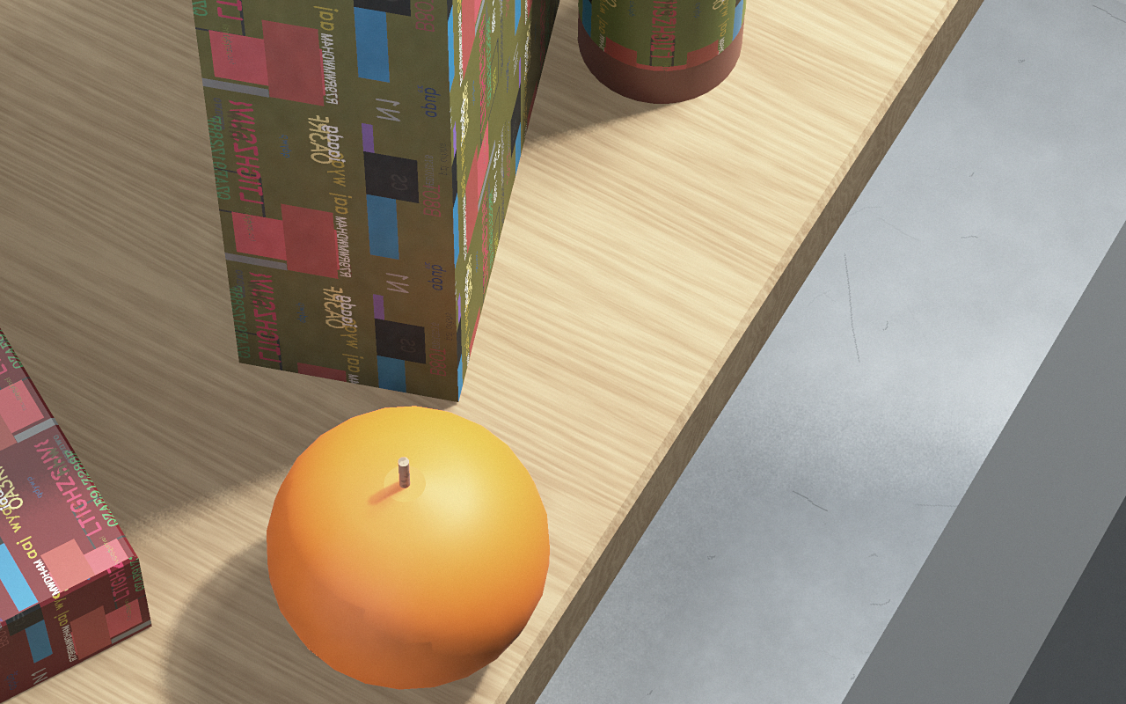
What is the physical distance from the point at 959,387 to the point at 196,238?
0.738 meters

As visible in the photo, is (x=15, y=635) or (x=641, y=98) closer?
(x=15, y=635)

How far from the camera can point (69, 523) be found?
83.1 centimetres

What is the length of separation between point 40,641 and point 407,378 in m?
0.117

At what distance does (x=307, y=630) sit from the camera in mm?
819

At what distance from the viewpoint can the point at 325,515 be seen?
2.658ft

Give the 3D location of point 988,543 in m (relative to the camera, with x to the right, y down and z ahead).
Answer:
(0.060, 0.027, 0.500)

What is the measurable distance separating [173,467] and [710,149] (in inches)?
6.57

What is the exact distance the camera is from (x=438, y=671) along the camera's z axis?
0.819m

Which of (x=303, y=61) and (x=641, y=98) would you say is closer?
(x=303, y=61)

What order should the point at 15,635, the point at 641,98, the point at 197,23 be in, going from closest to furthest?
the point at 197,23 < the point at 15,635 < the point at 641,98

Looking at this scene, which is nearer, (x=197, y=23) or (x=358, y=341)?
(x=197, y=23)

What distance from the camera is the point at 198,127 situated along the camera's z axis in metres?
0.935

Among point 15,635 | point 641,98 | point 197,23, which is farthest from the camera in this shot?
point 641,98

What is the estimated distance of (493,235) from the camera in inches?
35.54

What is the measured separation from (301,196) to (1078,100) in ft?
3.004

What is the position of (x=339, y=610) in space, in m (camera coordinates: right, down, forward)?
(-0.051, 0.059, 0.809)

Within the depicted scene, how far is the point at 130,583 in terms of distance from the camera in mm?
835

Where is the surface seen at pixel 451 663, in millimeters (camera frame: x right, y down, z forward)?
(-26, 72, 818)

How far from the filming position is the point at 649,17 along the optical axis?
0.908 meters

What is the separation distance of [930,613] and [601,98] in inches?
18.14

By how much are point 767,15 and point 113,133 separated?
0.585 ft

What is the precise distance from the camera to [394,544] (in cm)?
80.4
